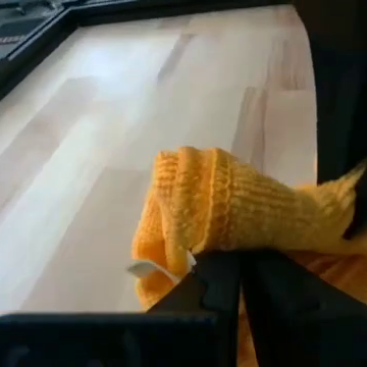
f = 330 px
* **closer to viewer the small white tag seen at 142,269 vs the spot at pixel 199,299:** the spot at pixel 199,299
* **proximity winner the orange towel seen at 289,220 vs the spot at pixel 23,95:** the orange towel seen at 289,220
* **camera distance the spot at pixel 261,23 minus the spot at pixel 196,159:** 215 millimetres
